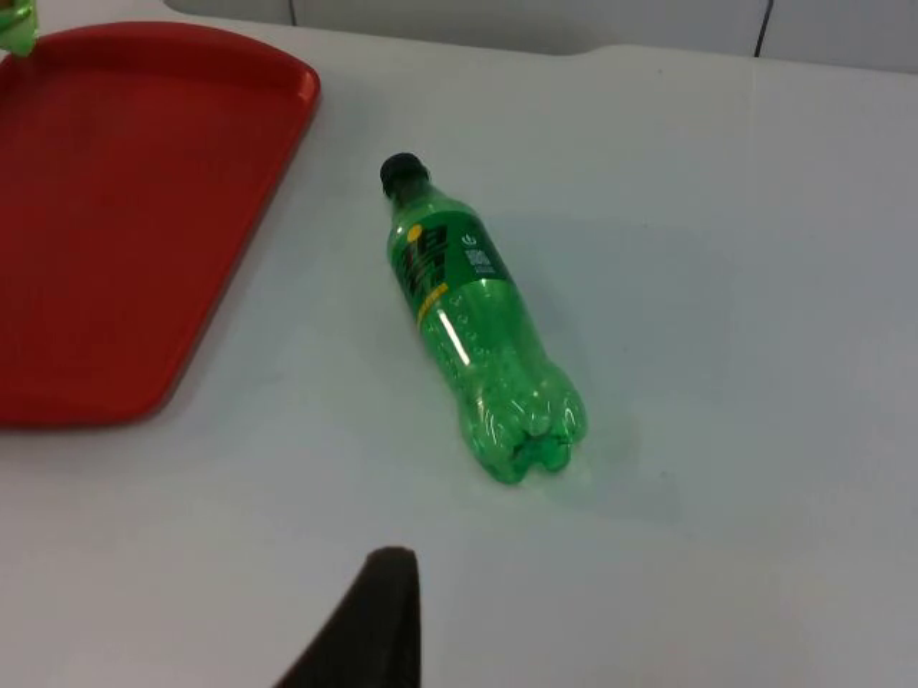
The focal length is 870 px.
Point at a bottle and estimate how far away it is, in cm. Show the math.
Position in the image: (521, 407)
Edges: (425, 342), (517, 290)
Span in the image = sqrt((517 - 425)**2 + (342 - 290)**2) = 106 px
Actual span ~ 5.8 cm
Depth = focal length * actual span / span in the image = 870 * 5.8 / 106 = 47.6 cm
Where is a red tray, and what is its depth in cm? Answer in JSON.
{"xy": [151, 135], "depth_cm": 65.0}
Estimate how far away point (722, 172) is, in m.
0.622
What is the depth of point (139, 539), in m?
0.435
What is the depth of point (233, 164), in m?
0.627
